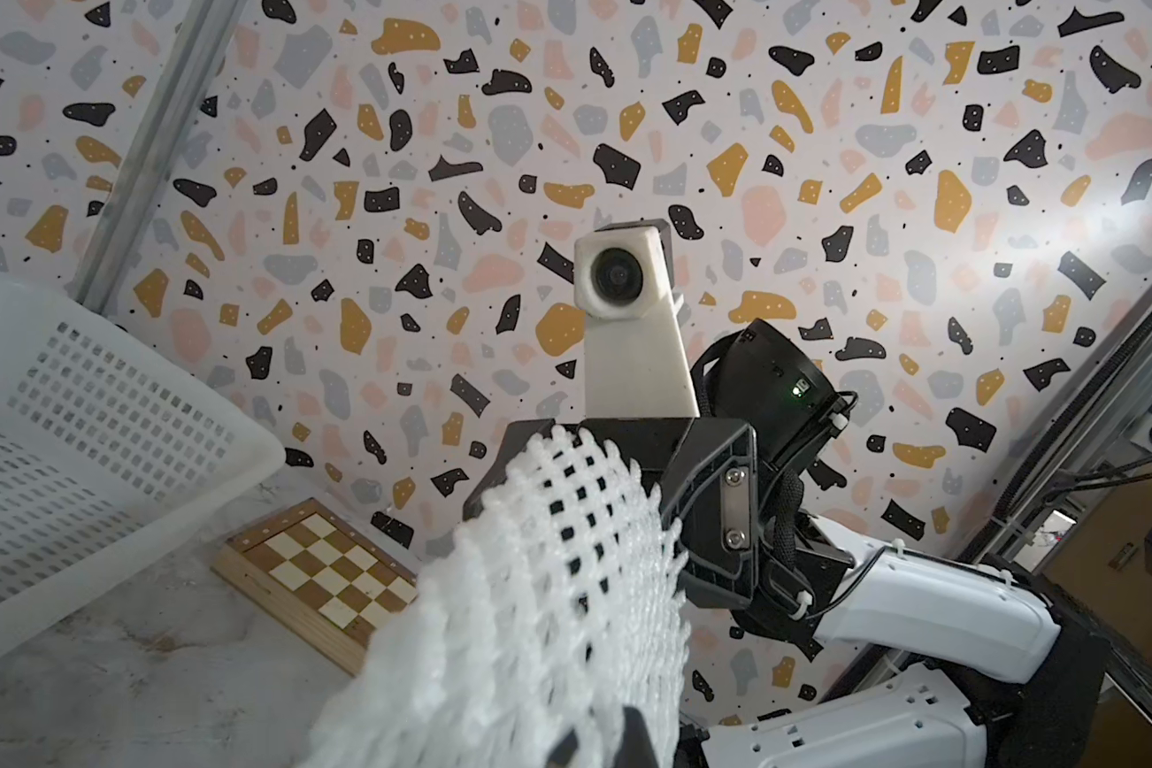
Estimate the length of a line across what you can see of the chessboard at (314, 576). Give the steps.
Actual size ≈ 11.1 cm
Endpoints: (281, 622), (352, 527)
Size in the image = sqrt((352 - 281)^2 + (622 - 527)^2) = 119 px
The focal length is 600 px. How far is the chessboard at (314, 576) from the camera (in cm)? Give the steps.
Depth = focal length * actual size / size in the image = 600 * 11.1 / 119 = 56.0 cm
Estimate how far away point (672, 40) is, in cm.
65.8
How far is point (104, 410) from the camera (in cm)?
49.0
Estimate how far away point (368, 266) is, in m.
0.702
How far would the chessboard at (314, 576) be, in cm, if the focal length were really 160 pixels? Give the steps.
Depth = focal length * actual size / size in the image = 160 * 11.1 / 119 = 14.9 cm
